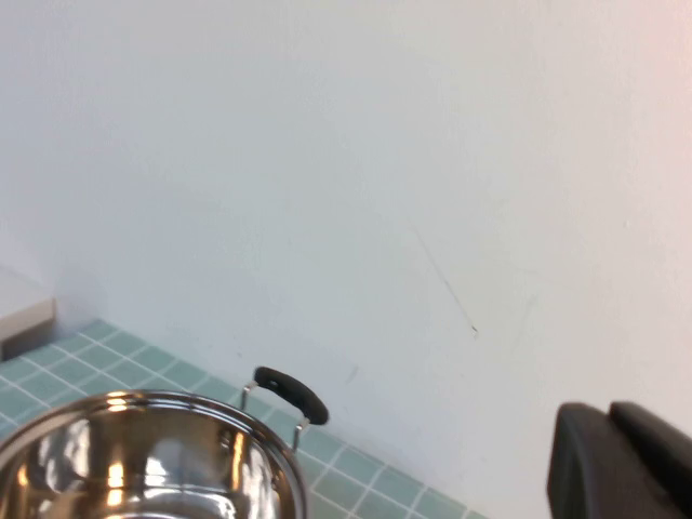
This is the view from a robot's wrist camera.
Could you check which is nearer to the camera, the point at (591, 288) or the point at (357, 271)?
The point at (591, 288).
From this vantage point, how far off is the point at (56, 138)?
74.3 cm.
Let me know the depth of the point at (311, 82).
56.9 cm.
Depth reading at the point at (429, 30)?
50.1 cm.
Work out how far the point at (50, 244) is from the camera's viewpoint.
81.5 cm.
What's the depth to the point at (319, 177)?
60.0 cm.
